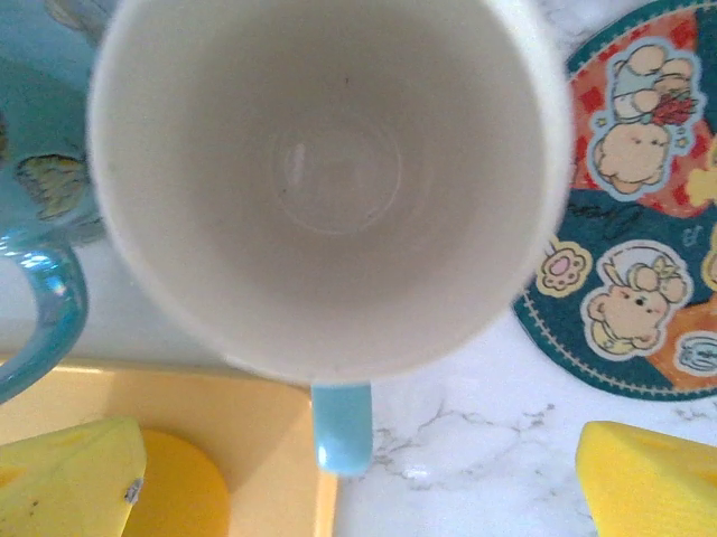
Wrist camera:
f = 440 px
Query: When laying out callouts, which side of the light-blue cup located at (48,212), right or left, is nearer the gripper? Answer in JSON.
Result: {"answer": "right"}
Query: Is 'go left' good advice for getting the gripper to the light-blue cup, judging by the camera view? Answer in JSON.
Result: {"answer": "yes"}
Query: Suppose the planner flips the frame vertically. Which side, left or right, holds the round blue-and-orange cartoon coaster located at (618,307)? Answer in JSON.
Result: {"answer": "right"}
